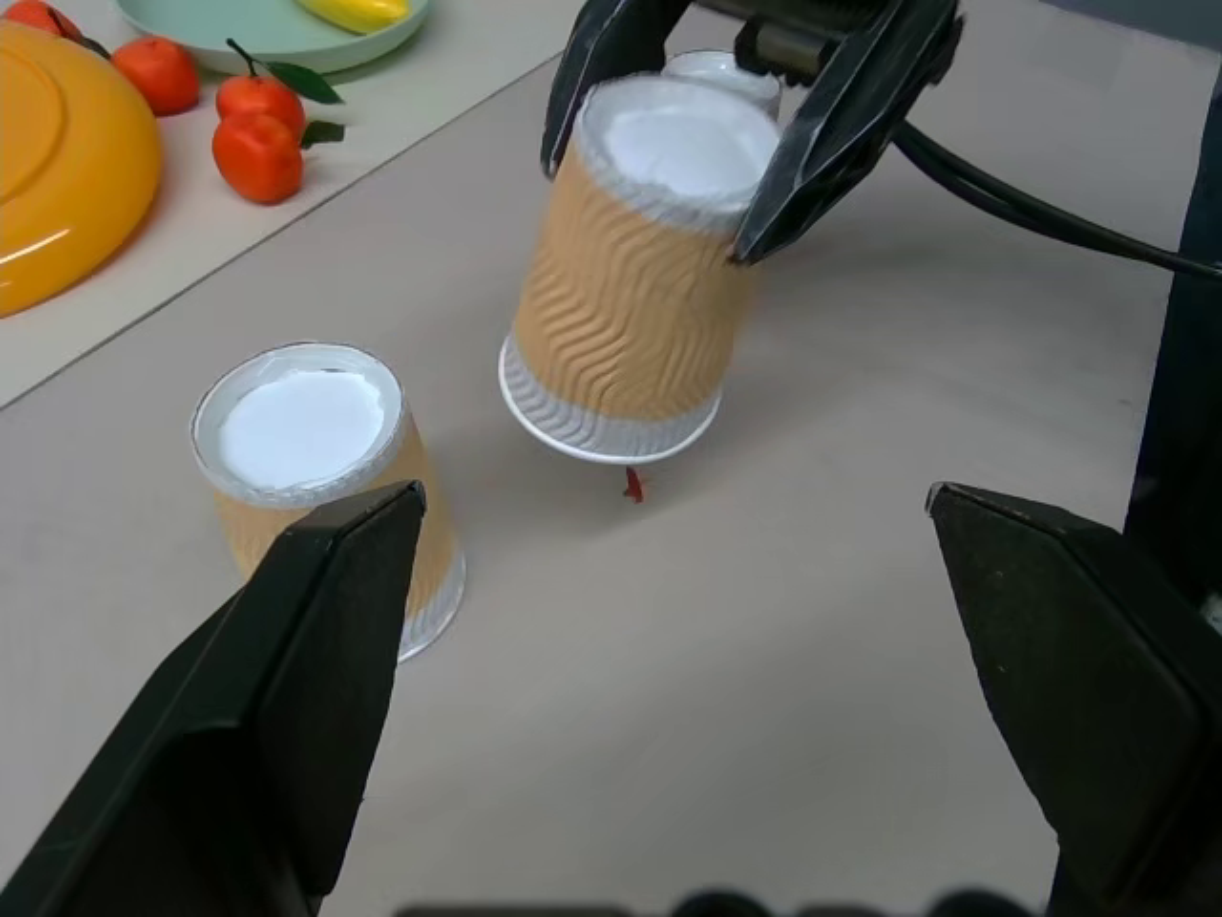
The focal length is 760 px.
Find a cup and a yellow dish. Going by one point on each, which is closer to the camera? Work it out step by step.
Cup: at (617, 348), depth ≈ 20.1 cm
Yellow dish: at (79, 128), depth ≈ 33.5 cm
Depths: 20.1 < 33.5
Closer: cup
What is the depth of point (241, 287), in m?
0.338
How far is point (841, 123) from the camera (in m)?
0.160
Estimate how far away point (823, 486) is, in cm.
28.9
